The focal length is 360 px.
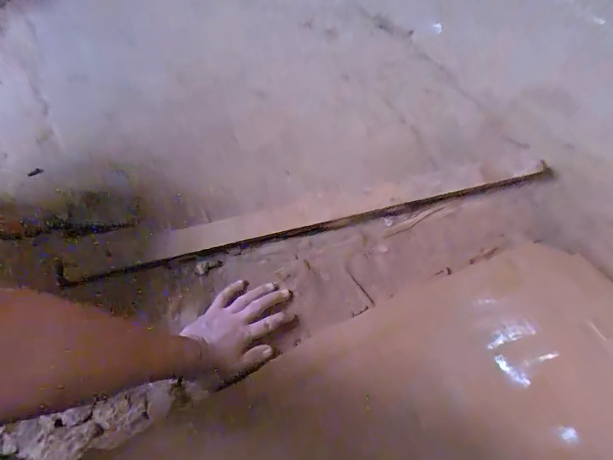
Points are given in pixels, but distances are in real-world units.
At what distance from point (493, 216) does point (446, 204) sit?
0.07 metres

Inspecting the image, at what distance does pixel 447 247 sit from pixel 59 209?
0.81m

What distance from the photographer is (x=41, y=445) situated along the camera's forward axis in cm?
47.9

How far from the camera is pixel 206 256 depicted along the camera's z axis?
1.921 ft

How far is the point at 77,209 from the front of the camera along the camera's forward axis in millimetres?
806

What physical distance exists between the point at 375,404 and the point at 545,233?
37.8cm

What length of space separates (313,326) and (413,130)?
0.37 meters

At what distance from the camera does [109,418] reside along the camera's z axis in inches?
19.86

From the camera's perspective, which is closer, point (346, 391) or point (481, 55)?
point (346, 391)

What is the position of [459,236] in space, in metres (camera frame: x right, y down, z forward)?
(0.249, 0.011, 0.594)

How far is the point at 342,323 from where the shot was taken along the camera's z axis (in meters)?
0.56

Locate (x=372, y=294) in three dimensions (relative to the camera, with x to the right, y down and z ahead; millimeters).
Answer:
(106, 103, 585)

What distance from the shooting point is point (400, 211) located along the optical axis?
0.62 m

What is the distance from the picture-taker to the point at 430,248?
0.60m

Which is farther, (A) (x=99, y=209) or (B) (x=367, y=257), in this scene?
(A) (x=99, y=209)

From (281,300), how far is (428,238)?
0.854 feet

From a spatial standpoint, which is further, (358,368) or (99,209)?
(99,209)

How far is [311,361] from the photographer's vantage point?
0.54 meters

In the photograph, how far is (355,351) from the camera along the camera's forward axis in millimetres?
552

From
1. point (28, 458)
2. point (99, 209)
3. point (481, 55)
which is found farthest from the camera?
point (99, 209)

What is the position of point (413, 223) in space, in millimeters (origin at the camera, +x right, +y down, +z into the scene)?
(180, -10, 617)

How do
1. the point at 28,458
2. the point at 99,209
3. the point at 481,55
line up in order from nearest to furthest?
the point at 28,458 → the point at 481,55 → the point at 99,209

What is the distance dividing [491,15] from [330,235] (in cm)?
41.9
